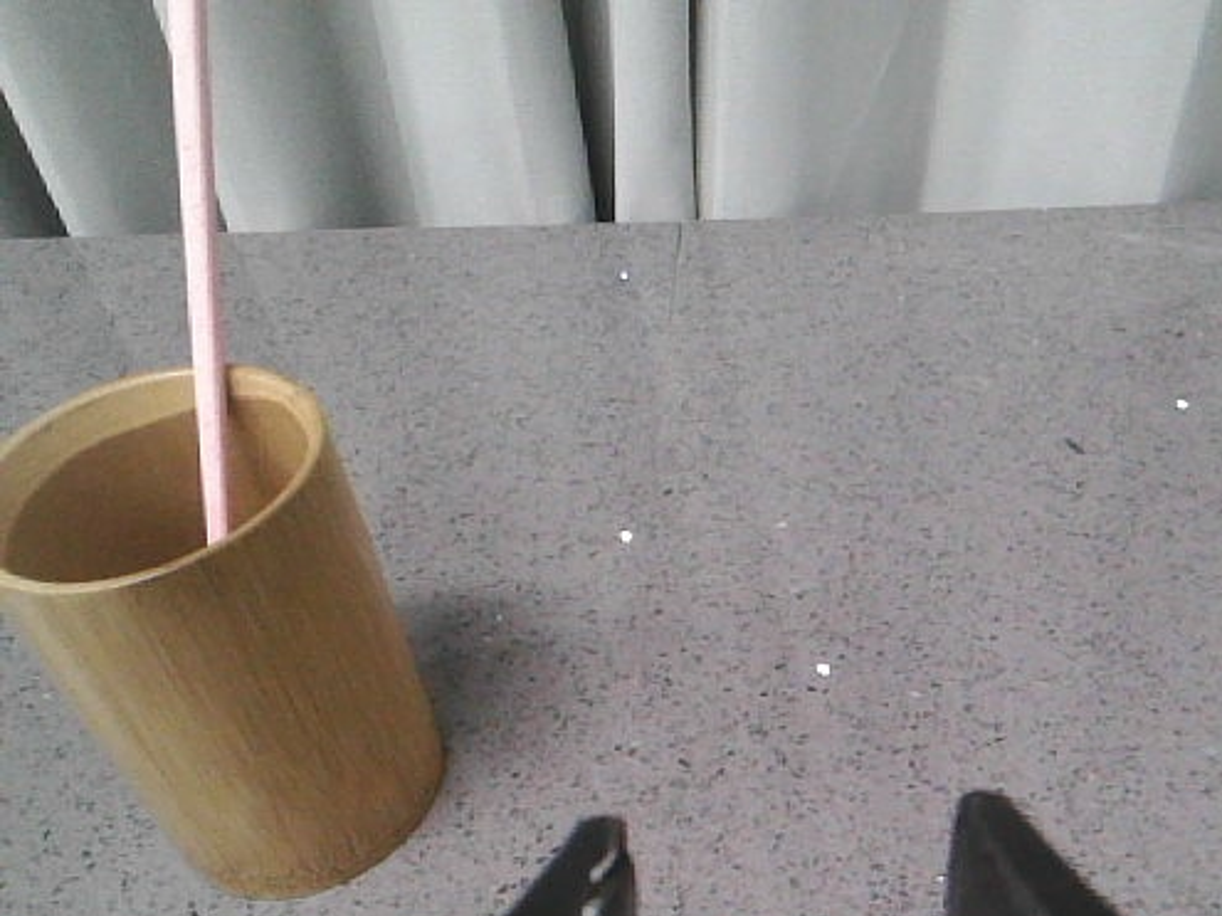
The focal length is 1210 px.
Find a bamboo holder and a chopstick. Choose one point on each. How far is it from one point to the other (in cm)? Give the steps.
Bamboo holder: pixel (208, 643), depth ≈ 27.3 cm
Chopstick: pixel (198, 262), depth ≈ 30.6 cm
Offset across the image ≈ 9.4 cm
Depth offset = 30.6 − 27.3 = 3.3 cm
Distance = √(offset across the image² + depth offset²) = √(9.4² + 3.3²) = 10.0 cm
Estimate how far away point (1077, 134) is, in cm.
60.9
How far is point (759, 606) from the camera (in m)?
0.43
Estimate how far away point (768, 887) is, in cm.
34.6
